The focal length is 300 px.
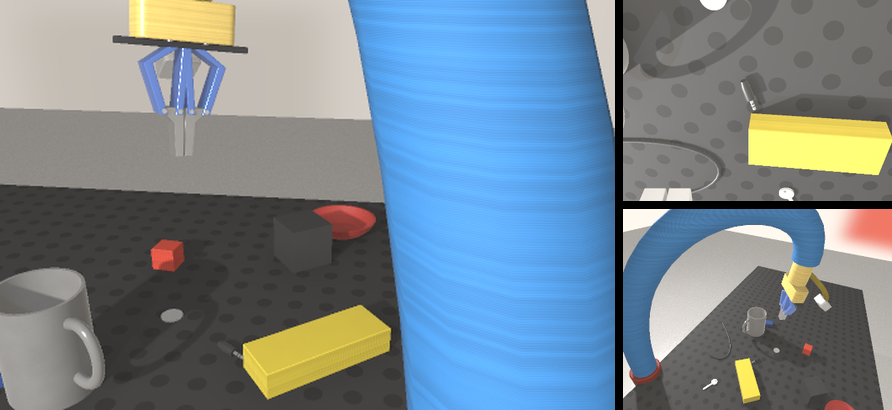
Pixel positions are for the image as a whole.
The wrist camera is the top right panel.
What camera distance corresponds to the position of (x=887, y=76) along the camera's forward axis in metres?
0.286

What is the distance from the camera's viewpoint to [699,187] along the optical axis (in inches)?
15.98

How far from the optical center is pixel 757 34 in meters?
0.271

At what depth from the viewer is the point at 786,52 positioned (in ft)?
0.916

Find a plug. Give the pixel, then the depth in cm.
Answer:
[747,92], 29.8 cm

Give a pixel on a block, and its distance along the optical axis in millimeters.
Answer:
[818,143], 303 millimeters

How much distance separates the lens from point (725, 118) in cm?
33.0

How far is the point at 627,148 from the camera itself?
0.372 metres

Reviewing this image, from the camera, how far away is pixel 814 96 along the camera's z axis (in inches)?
11.99

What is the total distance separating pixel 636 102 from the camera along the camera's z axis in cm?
32.7

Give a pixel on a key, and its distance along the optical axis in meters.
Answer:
(788, 196), 0.394 meters
